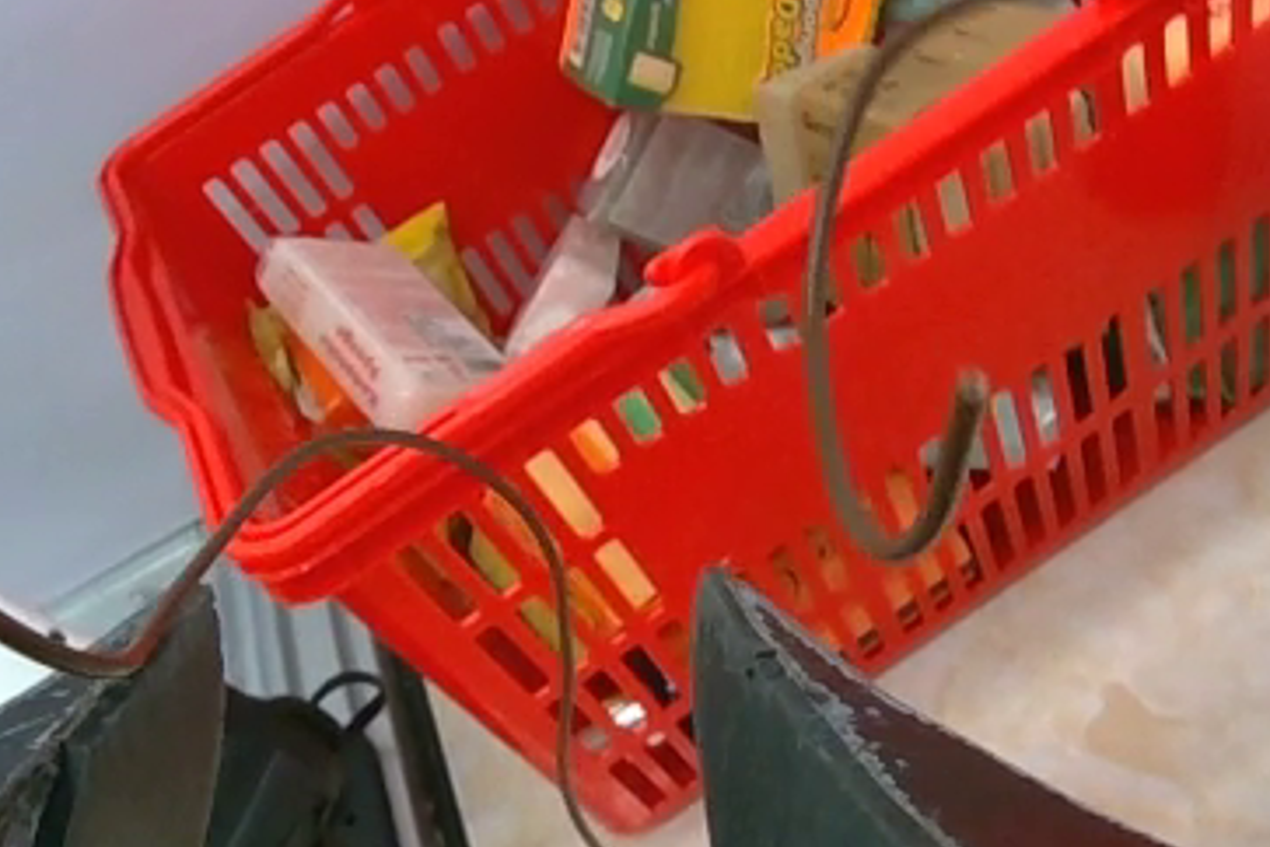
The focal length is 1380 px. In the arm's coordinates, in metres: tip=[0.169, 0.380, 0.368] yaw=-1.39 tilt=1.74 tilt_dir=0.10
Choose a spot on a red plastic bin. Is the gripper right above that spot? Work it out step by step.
Red plastic bin: at (1166, 211)
Where the gripper would land: below the picture
Error right in the picture ≈ 0.157 m
Error up in the picture ≈ 0.279 m
Picture right, in the arm's axes = (cos(yaw), sin(yaw)) = (cos(-1.39), sin(-1.39)) = (0.180, -0.984)
Picture up, in the arm's axes = (-sin(yaw), cos(yaw)) = (0.984, 0.180)
Move = error right · picture right + error up · picture up = 0.157 · (0.180, -0.984) + 0.279 · (0.984, 0.180) = (0.303, -0.104) m
New position = tip + move = (0.169, 0.380) + (0.303, -0.104) = (0.472, 0.276) m
Distance to move = √(0.303² + (-0.104)²) = 0.320 m
Lined up (within 0.02 m)? 0.320 ≥ 0.02, so no
